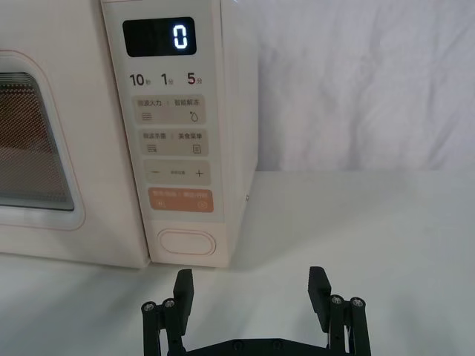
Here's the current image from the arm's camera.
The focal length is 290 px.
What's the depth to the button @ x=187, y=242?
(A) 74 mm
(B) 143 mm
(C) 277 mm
(C)
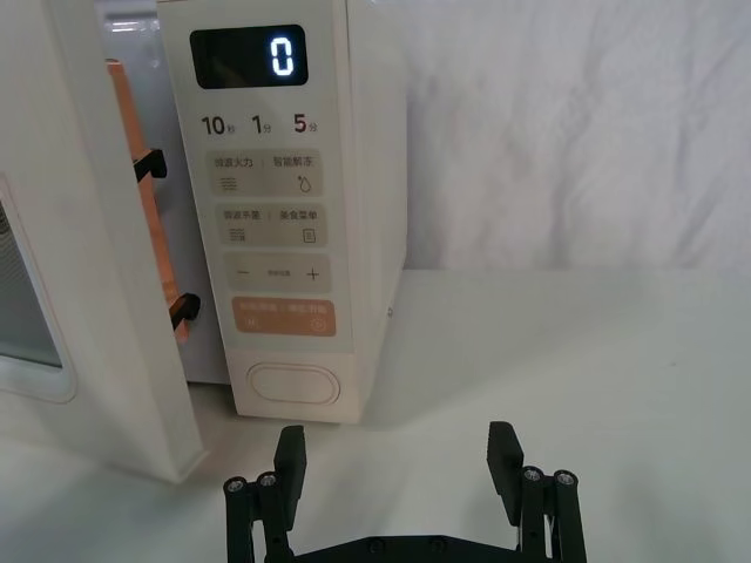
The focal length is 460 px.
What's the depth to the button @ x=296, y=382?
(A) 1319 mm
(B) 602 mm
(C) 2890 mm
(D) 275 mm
(D)
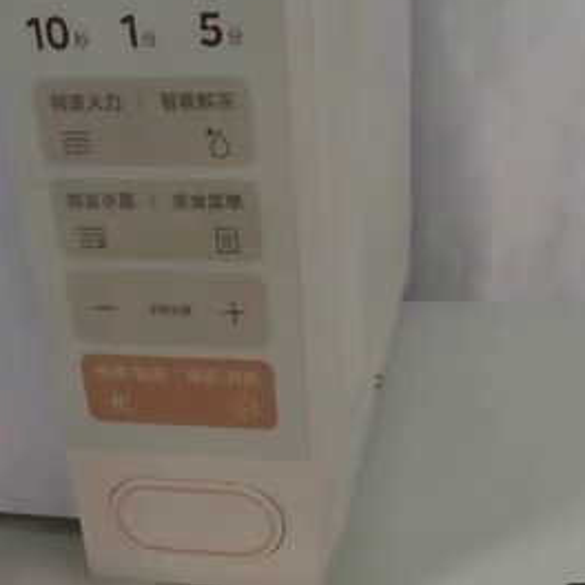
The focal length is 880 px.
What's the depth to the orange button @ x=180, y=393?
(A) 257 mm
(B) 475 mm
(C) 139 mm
(A)
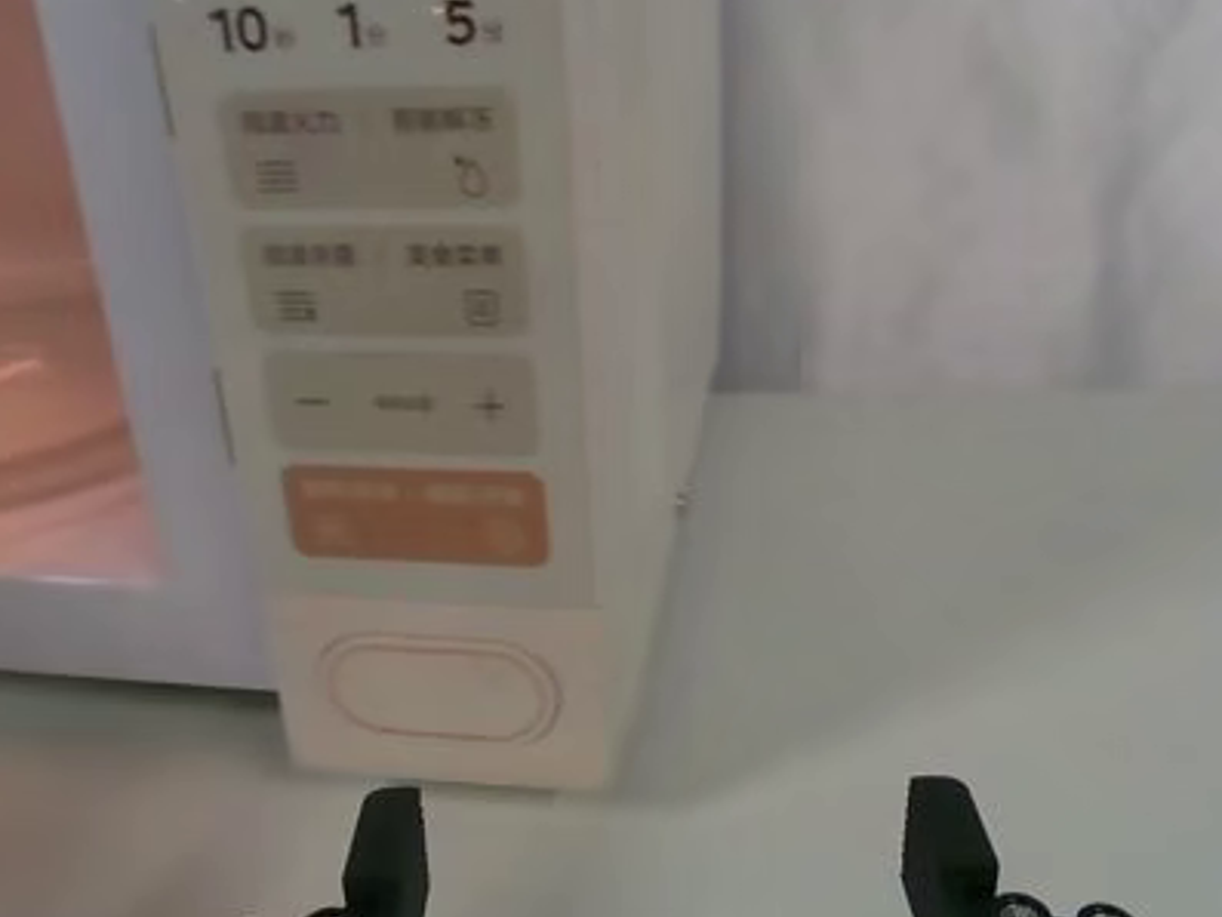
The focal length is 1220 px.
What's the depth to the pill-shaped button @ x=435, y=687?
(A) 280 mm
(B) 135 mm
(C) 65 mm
(A)
